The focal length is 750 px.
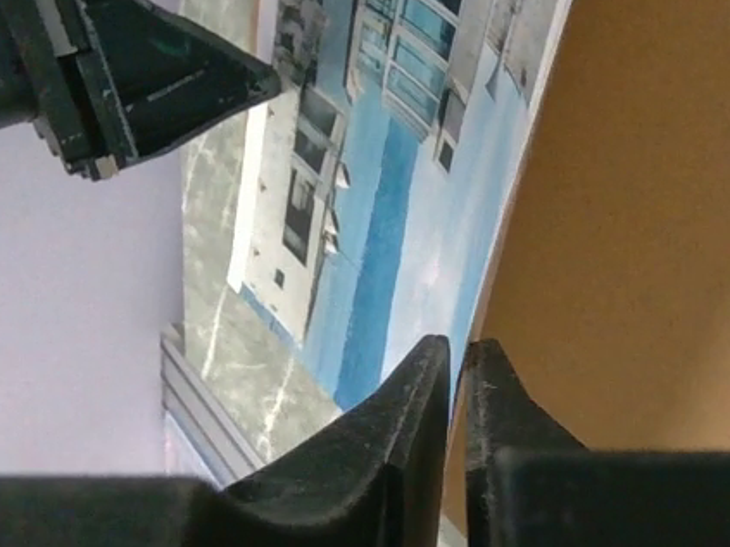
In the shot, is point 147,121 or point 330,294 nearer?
point 147,121

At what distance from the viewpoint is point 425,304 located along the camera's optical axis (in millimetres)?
302

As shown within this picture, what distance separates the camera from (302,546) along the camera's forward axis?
0.147ft

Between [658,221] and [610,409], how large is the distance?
0.067 metres

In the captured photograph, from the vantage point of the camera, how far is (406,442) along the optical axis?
0.089m

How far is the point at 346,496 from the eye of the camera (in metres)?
0.070

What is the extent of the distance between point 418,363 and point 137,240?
0.449 m

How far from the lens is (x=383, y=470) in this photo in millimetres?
80

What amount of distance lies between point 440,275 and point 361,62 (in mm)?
93

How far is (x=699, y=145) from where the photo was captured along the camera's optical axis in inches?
7.41

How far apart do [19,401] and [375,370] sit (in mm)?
320

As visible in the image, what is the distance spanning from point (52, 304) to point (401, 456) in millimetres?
491

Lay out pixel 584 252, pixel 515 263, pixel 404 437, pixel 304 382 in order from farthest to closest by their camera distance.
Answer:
pixel 304 382
pixel 515 263
pixel 584 252
pixel 404 437

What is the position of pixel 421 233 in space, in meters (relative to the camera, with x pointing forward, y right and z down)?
(0.293, 0.023, -0.016)

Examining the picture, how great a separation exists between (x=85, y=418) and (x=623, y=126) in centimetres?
50.2

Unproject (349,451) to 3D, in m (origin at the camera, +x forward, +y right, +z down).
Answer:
(0.088, -0.001, 0.020)

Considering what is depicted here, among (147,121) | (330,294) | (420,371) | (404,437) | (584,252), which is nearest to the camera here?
(404,437)

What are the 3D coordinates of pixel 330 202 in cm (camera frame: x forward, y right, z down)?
(34.9, -1.5, -3.2)

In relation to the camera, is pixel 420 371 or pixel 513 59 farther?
pixel 513 59

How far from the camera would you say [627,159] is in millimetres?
209

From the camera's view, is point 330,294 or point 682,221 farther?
point 330,294

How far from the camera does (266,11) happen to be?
362mm

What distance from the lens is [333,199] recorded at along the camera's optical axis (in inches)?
13.64
